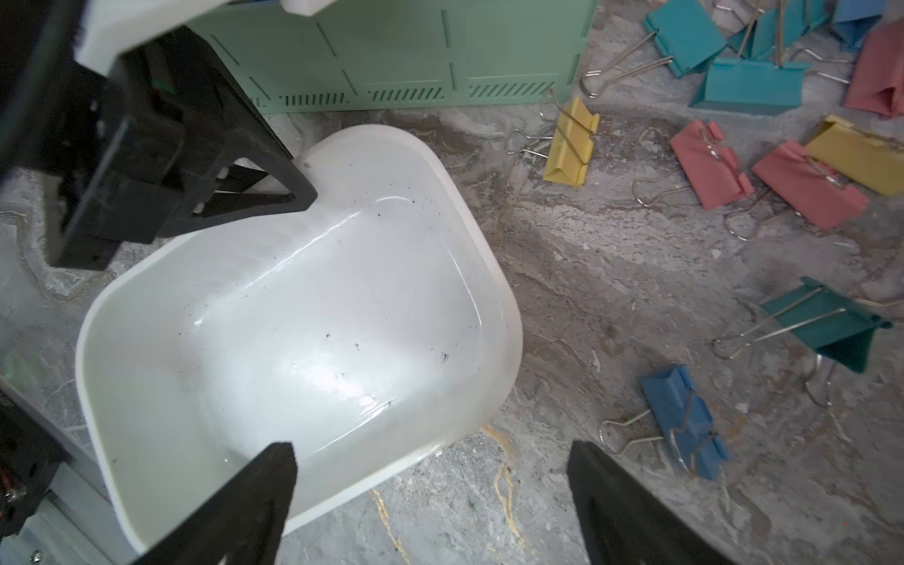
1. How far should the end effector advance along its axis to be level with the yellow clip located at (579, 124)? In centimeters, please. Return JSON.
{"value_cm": 17.7}
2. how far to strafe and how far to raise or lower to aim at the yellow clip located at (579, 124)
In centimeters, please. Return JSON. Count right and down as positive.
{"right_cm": 9.8, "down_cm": -7.9}
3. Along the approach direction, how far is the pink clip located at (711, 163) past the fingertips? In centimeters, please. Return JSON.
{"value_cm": 14.4}
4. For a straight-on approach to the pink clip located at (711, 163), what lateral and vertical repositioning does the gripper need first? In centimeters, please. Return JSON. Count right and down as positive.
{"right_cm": 17.1, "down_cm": -6.0}
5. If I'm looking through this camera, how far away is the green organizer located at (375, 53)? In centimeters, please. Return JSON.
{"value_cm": 21.9}
